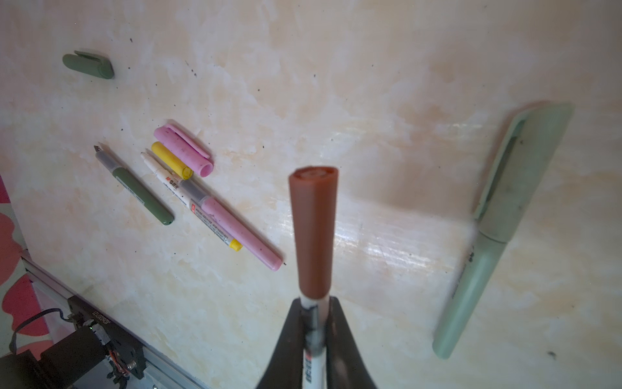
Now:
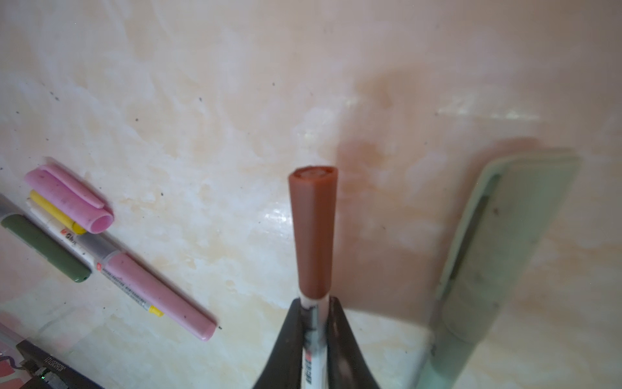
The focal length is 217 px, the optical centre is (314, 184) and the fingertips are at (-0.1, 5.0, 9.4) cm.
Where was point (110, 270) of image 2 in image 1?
[205, 208]
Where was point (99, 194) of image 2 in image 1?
[206, 148]
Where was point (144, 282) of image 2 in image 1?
[230, 220]
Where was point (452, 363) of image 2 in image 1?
[487, 262]
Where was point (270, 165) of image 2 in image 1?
[358, 122]
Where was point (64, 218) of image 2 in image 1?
[177, 164]
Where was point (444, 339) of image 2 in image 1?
[481, 244]
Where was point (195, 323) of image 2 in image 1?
[268, 255]
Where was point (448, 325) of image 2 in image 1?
[485, 232]
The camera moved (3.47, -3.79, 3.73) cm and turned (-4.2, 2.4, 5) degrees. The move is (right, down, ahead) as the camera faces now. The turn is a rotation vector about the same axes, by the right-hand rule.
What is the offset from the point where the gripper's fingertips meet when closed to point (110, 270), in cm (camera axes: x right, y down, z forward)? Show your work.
Match in image 1: (205, 208)
Lens distortion: small
Without the rotation = (205, 208) rotated by (4.2, -2.4, -5) degrees = (196, 202)
Shift in x = 196 − 110 = 86 px
Pixels from centre = 196 − 314 = -118 px
Depth = (focal length × move right − pixels from centre × move ahead) ÷ shift = (217 × 3.47 − (-118) × 3.73) ÷ 86 = (752.99 − (-440.14)) ÷ 86 = 1193.13 ÷ 86 = 13.9 cm
Right of the camera ≈ -13.1 cm
Down from the camera ≈ 5.1 cm
From the fingertips = (right, down, depth) − fingertips = (-13.1, 5.1, 13.9) − (-0.1, 5.0, 9.4) = (-13.0, 0.1, 4.5) cm
Between the fingers? no
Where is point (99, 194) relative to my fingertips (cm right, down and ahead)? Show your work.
Match in image 1: (206, 148)
Lens distortion: small
Without the rotation = (206, 148) rotated by (4.2, -2.4, -5) degrees = (189, 141)
Shift in x = 189 − 99 = 90 px
Pixels from centre = 189 − 314 = -125 px
Depth = (focal length × move right − pixels from centre × move ahead) ÷ shift = (217 × 3.47 − (-125) × 3.73) ÷ 90 = (752.99 − (-466.25)) ÷ 90 = 1219.24 ÷ 90 = 13.5 cm
Right of the camera = (x − centre x) × depth ÷ focal length = (99 − 314) × 13.5 ÷ 217 = -13.4 cm
Down from the camera = (y − centre y) × depth ÷ focal length = (194 − 184) × 13.5 ÷ 217 = 0.6 cm
From the fingertips = (right, down, depth) − fingertips = (-13.4, 0.6, 13.5) − (-0.1, 5.0, 9.4) = (-13.3, -4.4, 4.1) cm
Between the fingers? no
